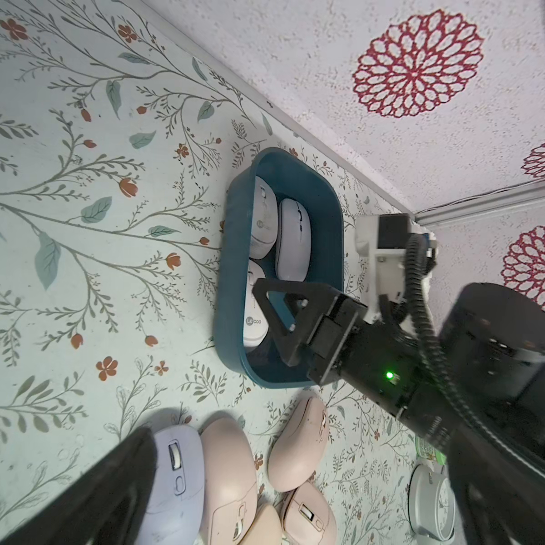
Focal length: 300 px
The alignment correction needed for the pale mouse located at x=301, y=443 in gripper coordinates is 0.5 cm left and 24.8 cm down.
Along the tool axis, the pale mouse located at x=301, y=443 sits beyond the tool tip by 17.4 cm.
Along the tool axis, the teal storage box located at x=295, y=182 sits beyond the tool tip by 35.1 cm.
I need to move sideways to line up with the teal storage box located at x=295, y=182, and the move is 1.4 cm left.
